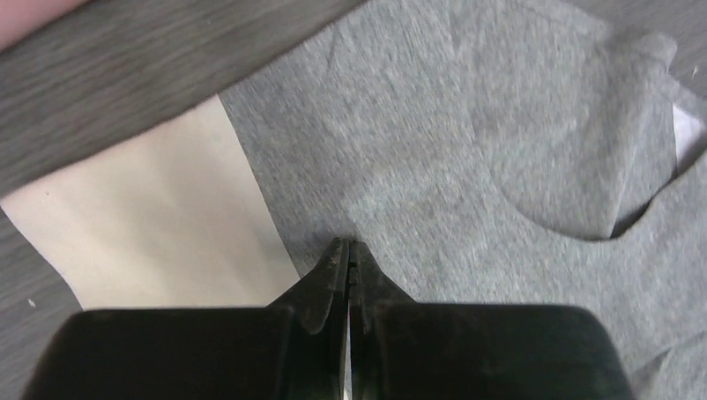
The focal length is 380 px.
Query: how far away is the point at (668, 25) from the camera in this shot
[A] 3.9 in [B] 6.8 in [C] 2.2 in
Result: B
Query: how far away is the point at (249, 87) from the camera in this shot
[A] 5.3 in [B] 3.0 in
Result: A
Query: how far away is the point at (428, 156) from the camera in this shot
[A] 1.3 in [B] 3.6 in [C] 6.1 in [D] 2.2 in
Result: C
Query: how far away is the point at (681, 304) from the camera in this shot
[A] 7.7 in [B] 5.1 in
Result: A
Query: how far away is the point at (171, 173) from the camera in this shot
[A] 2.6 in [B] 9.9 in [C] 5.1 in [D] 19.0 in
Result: C
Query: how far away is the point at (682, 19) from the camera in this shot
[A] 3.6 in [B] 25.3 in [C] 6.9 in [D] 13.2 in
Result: C
